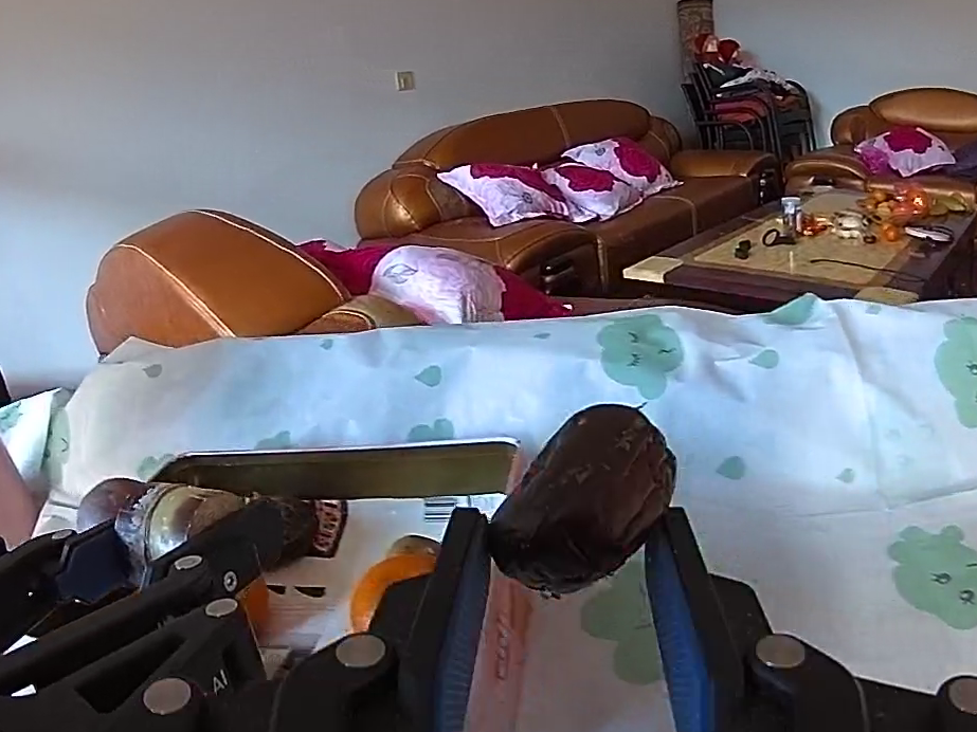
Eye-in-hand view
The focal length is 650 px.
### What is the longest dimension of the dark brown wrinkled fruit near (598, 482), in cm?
Around 3.6 centimeters long.

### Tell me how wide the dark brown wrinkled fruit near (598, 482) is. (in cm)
2.5 centimeters, roughly.

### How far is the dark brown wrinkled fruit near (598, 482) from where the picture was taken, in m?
The camera is 0.110 meters from the dark brown wrinkled fruit near (598, 482).

